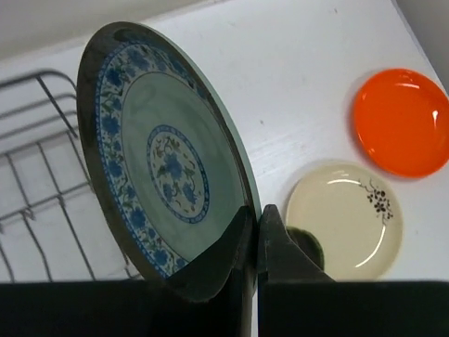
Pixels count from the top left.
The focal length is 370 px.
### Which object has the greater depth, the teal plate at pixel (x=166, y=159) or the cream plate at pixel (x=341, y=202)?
cream plate

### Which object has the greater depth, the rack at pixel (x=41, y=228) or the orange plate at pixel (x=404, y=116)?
orange plate

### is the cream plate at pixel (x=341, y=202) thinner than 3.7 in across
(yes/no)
no

